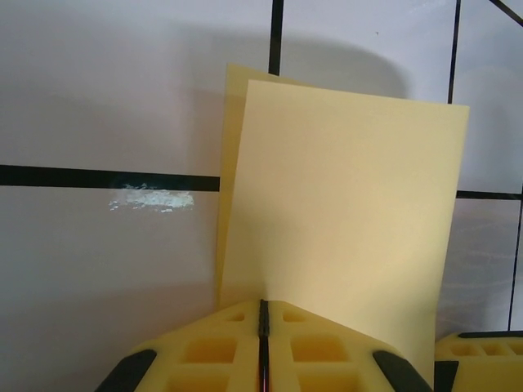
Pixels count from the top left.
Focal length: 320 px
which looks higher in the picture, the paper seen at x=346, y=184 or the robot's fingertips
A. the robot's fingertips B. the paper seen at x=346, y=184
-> B
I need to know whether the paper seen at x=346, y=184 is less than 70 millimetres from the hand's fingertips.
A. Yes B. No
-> A
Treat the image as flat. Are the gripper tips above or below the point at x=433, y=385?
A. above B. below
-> A
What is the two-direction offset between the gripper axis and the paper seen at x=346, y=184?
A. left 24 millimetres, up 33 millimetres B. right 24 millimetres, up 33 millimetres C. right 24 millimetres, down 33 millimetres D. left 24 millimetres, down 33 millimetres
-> B
